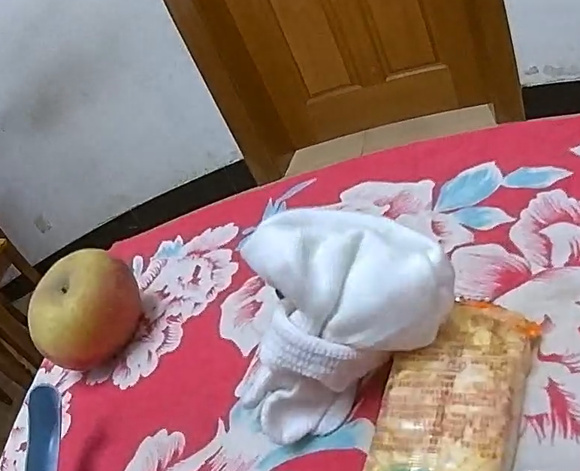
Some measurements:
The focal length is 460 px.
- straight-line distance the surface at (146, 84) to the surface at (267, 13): 48.2 cm.
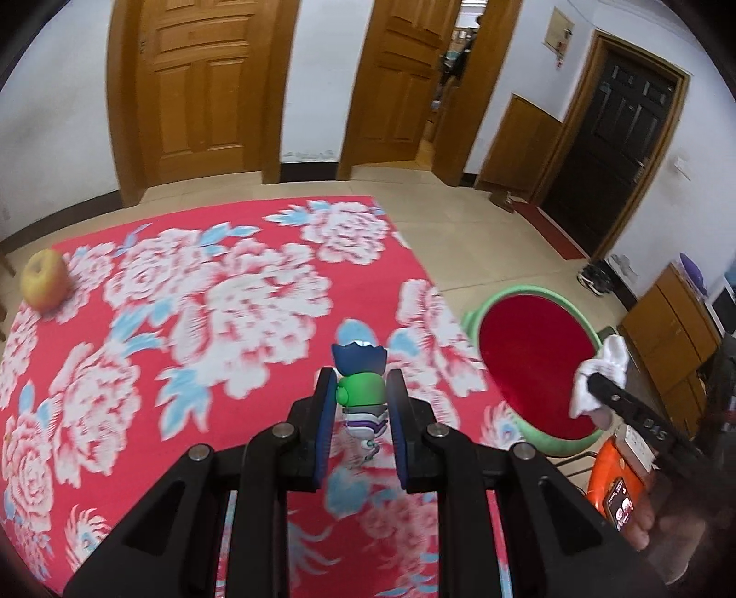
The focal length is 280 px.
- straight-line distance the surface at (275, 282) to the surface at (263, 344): 7.2 cm.
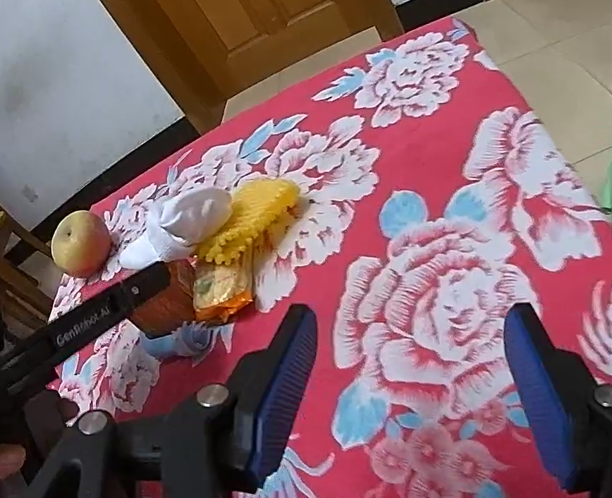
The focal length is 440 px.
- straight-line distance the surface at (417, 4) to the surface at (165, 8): 107.2 cm.
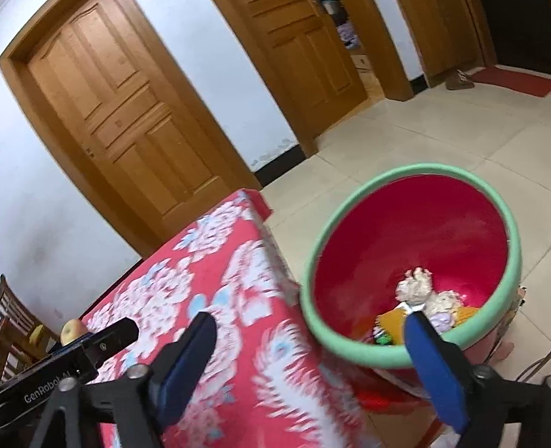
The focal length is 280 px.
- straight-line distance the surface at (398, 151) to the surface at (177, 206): 151.5 cm.
